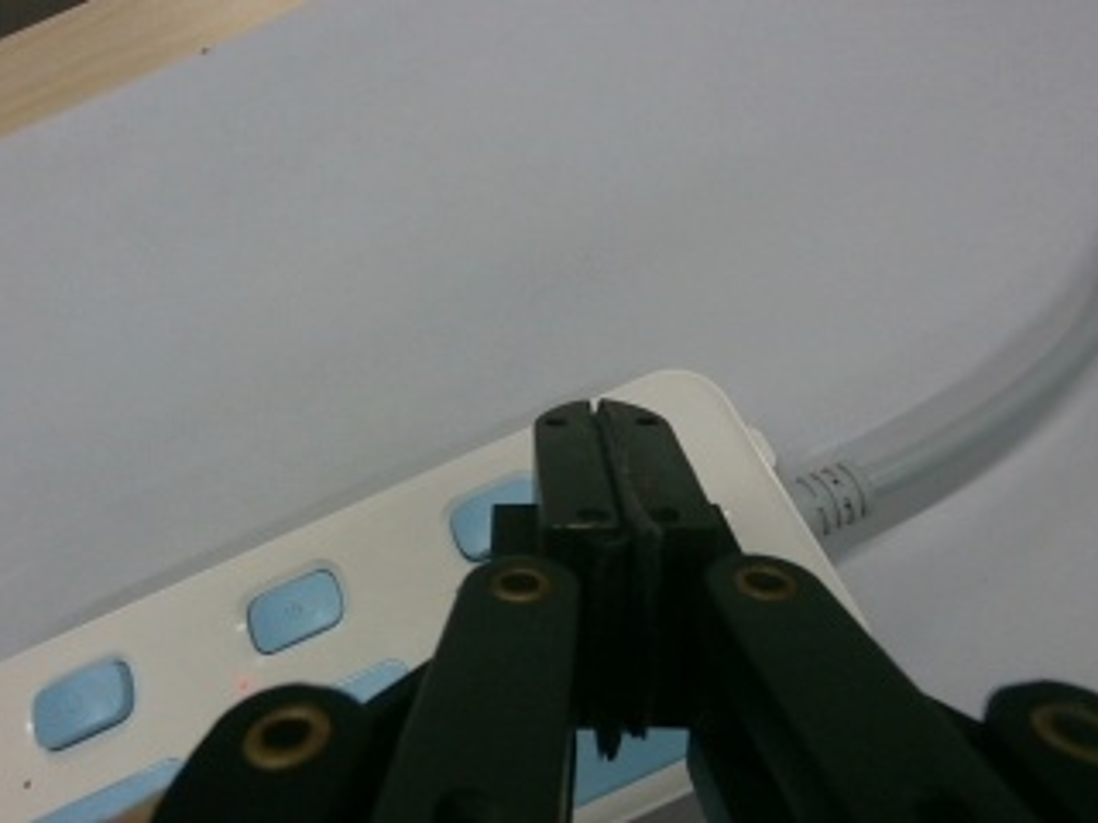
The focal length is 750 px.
width of the blue switch button at <84, 704>? I need it in centimetres.
roughly 1.2 cm
How long is the blue switch button at <84, 704> in reality? I need it in centimetres.
roughly 1.9 cm
depth of the blue switch button at <84, 704>
I need it in centimetres.
roughly 13.5 cm
